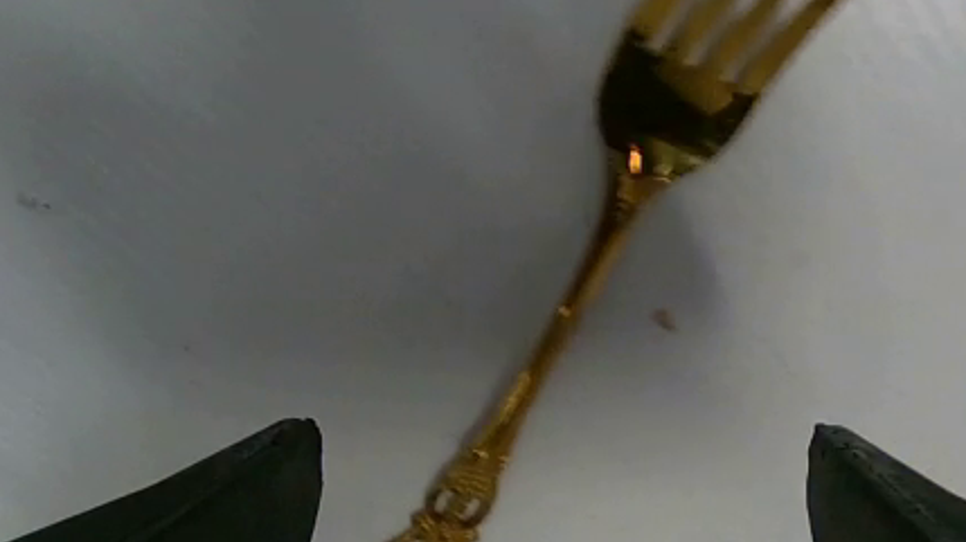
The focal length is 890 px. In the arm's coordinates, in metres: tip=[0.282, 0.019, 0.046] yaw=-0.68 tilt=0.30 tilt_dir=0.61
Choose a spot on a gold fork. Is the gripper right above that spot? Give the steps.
Gold fork: at (631, 201)
Going straight down, the gripper lands at: (550, 322)
Error right in the picture ≈ 0.016 m
Error up in the picture ≈ 0.027 m
Picture right, in the arm's axes = (cos(yaw), sin(yaw)) = (cos(-0.68), sin(-0.68)) = (0.778, -0.629)
Picture up, in the arm's axes = (-sin(yaw), cos(yaw)) = (0.629, 0.778)
Move = error right * picture right + error up * picture up = 0.016 * (0.778, -0.629) + 0.027 * (0.629, 0.778) = (0.029, 0.011) m
New position = tip + move = (0.282, 0.019) + (0.029, 0.011) = (0.311, 0.030) m
Length of the move = sqrt(0.029^2 + 0.011^2) = 0.031 m
Lined up (within 0.02 m)? 0.031 >= 0.02, so no
